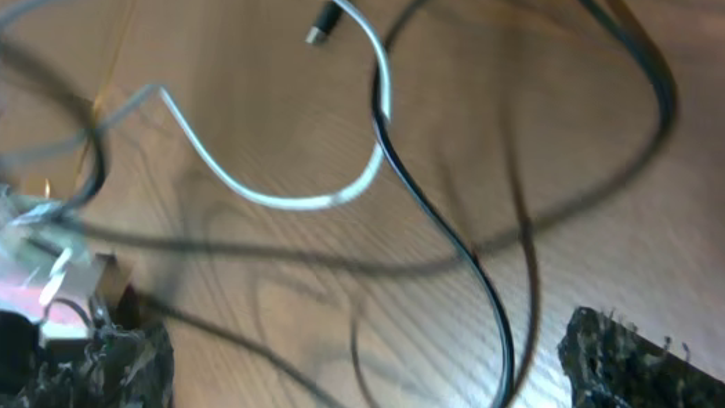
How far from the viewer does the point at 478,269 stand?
210mm

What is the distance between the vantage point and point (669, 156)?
0.16 m

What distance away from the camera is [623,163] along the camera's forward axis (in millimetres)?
174

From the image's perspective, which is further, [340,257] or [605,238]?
[340,257]

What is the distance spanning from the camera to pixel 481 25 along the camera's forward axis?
0.23m

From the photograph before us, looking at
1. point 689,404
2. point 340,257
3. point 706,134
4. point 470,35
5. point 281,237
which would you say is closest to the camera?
point 689,404

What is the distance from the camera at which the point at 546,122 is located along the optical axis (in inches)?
7.84

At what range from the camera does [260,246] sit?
348mm

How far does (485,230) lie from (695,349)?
89mm

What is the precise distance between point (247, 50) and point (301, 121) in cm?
14.0

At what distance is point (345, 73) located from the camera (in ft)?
1.02

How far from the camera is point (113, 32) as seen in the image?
0.84m

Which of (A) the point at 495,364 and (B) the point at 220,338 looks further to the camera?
(B) the point at 220,338

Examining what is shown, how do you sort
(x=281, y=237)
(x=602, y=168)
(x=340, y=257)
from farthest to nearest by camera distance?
(x=281, y=237) → (x=340, y=257) → (x=602, y=168)

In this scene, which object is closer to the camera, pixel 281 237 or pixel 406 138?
pixel 406 138

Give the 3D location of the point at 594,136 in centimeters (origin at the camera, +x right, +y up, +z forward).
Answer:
(9.5, 2.8, 18.3)

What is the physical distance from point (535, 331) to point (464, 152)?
0.297 ft

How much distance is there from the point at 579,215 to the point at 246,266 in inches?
10.08

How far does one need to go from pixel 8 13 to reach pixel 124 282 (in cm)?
55.9

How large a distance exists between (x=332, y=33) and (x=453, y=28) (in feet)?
0.38

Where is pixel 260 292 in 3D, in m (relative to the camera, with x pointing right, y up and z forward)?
(-0.077, -0.066, 0.336)

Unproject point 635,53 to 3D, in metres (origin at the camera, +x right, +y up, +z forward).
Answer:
(0.109, 0.060, 0.178)

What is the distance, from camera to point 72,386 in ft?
0.22
